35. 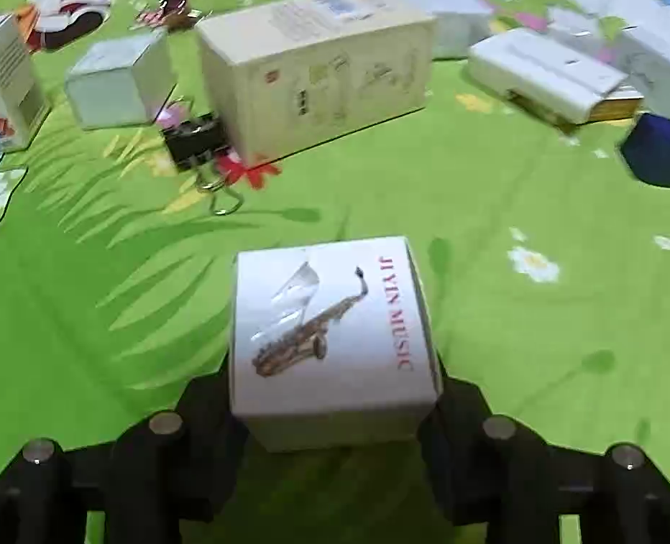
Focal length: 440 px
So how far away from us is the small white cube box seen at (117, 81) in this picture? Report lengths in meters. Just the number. 0.176
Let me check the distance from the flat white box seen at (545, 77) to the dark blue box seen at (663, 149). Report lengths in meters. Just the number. 0.072
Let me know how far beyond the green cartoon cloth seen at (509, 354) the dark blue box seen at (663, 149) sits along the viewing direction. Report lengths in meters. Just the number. 0.034
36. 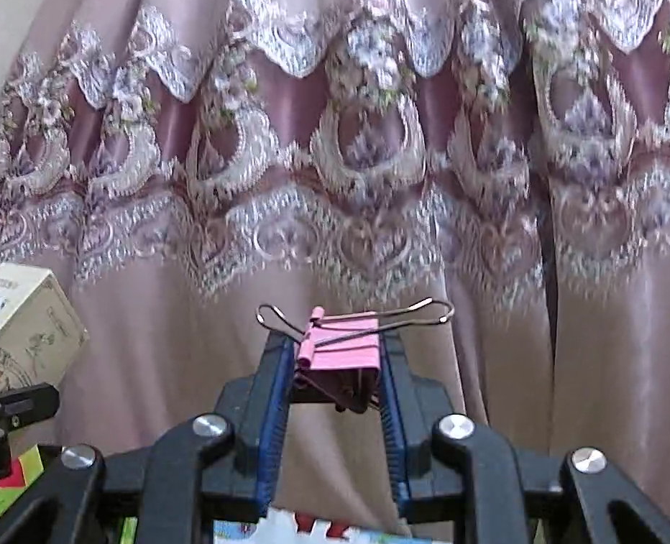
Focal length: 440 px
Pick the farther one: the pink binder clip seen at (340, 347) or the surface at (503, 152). surface at (503, 152)
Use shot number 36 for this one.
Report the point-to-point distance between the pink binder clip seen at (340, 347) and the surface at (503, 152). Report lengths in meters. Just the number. 0.567
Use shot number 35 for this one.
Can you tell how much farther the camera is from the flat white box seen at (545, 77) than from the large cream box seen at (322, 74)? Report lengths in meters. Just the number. 0.033
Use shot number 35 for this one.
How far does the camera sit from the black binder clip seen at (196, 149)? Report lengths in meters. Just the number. 0.174
